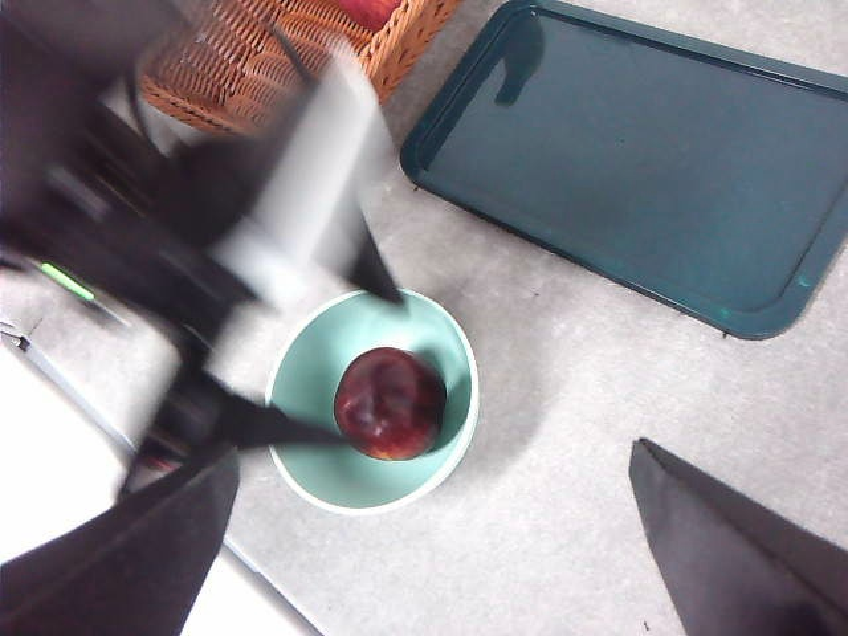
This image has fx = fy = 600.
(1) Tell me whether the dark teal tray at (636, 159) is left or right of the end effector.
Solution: Right
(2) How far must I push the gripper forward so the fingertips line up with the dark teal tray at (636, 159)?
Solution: Approx. 27.1 centimetres
